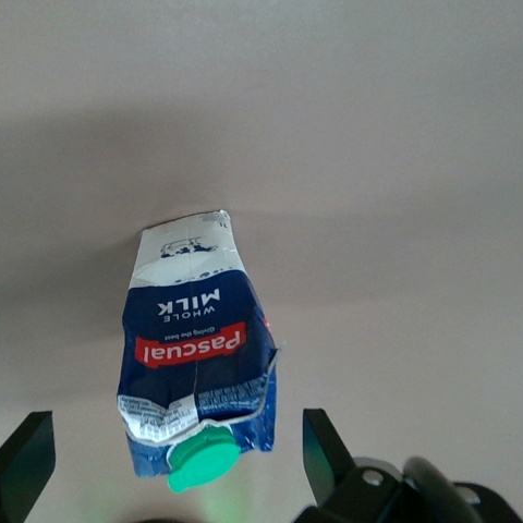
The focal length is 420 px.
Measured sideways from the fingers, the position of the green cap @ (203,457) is 1.0 centimeters right.
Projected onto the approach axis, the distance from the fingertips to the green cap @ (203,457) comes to 1.4 centimeters.
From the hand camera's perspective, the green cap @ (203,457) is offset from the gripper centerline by 2.6 centimeters down.
